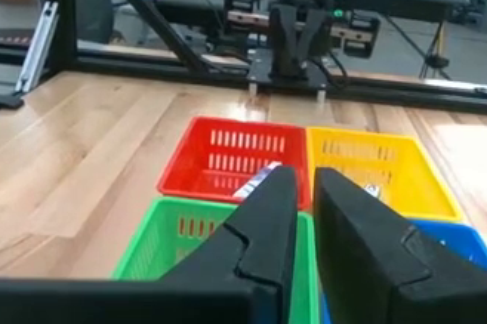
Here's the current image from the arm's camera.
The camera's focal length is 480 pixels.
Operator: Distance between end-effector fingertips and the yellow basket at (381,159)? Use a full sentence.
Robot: Right now, the yellow basket at (381,159) is 39.5 cm from the gripper tips.
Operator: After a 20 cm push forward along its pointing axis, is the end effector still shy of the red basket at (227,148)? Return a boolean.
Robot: true
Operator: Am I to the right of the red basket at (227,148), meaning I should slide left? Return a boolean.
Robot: true
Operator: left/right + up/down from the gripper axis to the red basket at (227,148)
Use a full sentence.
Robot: The sideways and vertical offset from the gripper's axis to the red basket at (227,148) is 5.3 cm to the left and 15.9 cm down.
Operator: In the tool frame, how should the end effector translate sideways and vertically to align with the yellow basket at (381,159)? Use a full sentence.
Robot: The alignment correction needed for the yellow basket at (381,159) in the gripper frame is 10.4 cm to the right and 16.9 cm down.
